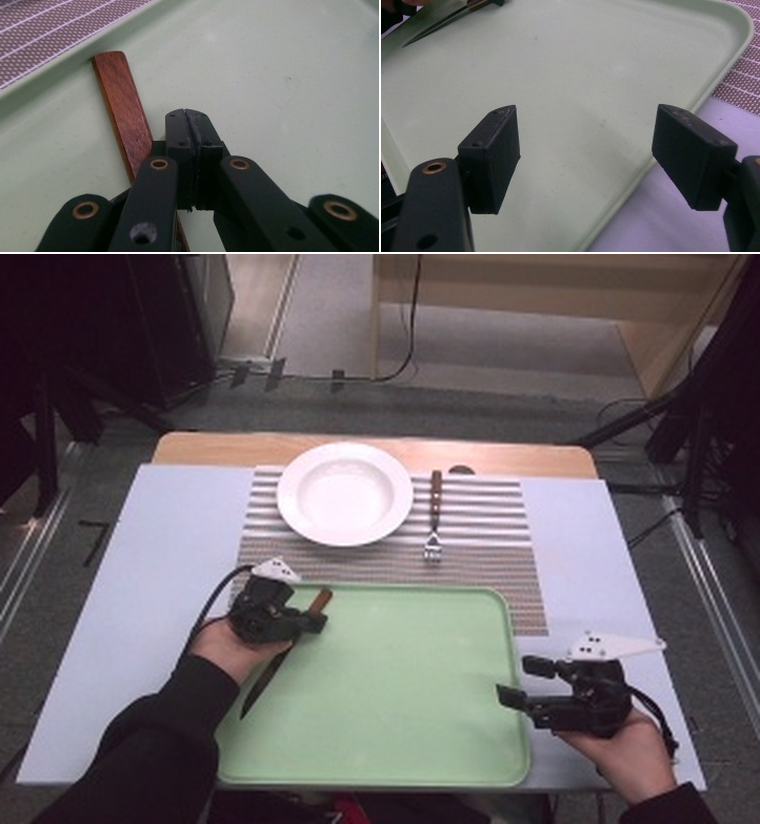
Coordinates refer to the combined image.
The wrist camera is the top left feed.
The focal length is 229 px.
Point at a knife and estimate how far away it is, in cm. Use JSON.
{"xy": [123, 112], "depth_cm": 10.6}
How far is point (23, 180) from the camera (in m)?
0.089
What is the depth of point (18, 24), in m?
0.117
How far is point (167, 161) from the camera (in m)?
0.073
